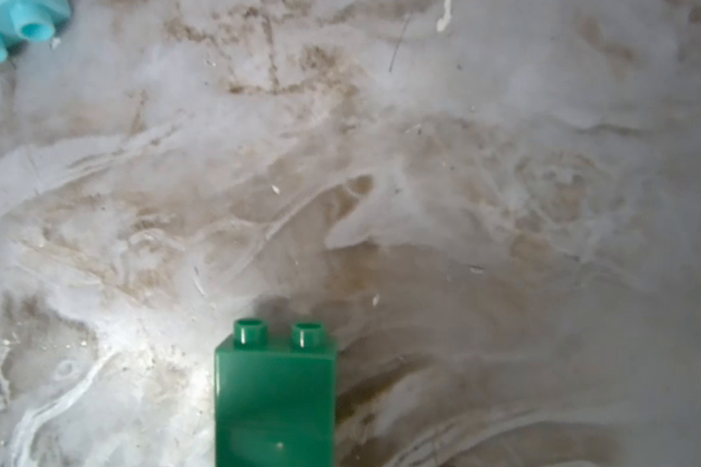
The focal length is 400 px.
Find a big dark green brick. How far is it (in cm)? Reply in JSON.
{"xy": [274, 377], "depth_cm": 10.0}
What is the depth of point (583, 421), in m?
0.108
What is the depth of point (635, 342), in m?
0.105
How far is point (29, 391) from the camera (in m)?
0.128
